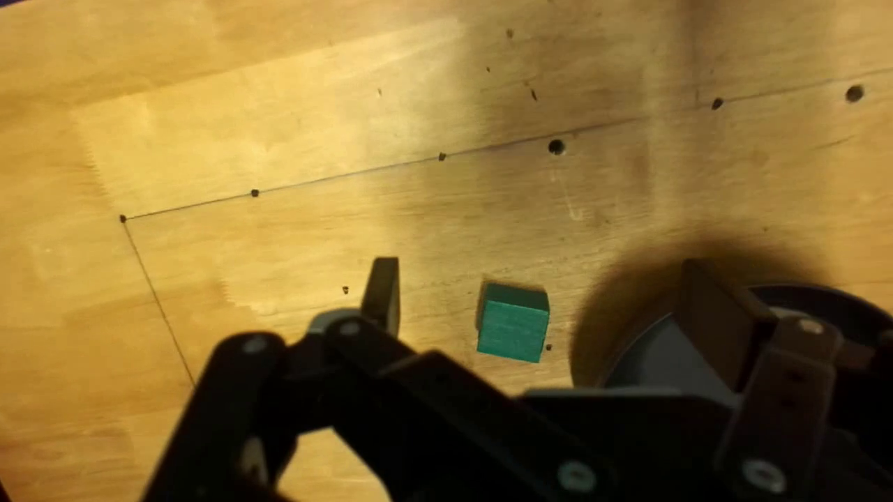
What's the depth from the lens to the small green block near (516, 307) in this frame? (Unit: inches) It's about 14.2 in away.
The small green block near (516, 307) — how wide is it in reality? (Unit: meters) Just about 0.047 m.
